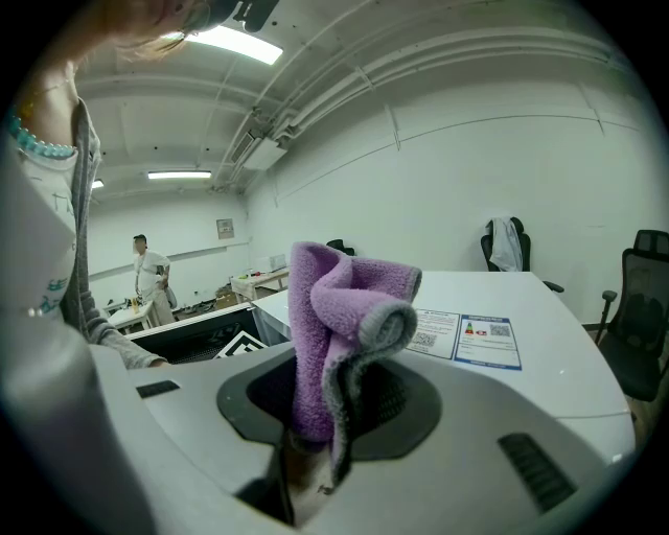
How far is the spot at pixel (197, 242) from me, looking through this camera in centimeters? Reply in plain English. Estimated at 326 centimetres.
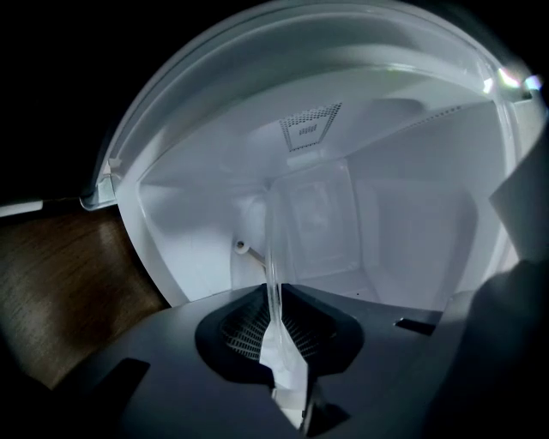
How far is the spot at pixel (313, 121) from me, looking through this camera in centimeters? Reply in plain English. Estimated at 10 centimetres.
